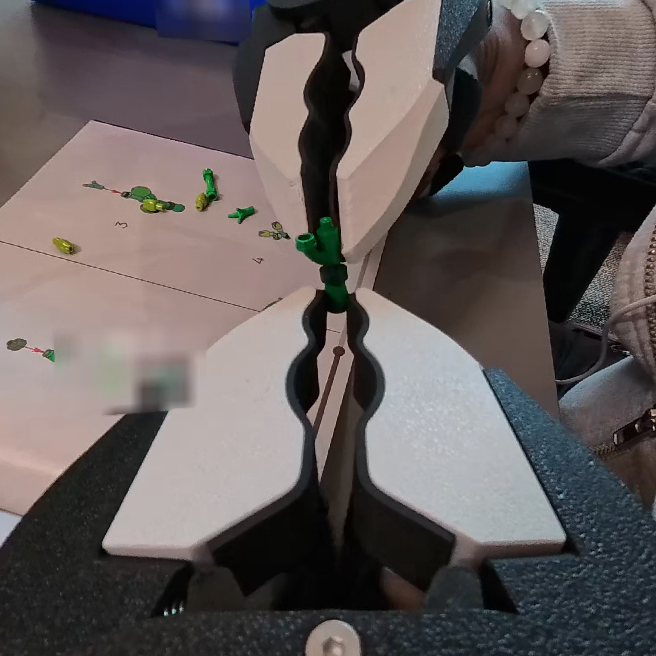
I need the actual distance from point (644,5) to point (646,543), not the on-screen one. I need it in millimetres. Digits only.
264
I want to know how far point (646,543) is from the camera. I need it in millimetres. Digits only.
63
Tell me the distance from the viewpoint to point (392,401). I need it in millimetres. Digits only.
87
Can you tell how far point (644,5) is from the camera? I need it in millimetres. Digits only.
222
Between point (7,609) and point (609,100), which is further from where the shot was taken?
point (609,100)
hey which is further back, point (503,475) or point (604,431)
point (604,431)
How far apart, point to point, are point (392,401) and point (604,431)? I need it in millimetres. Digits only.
159
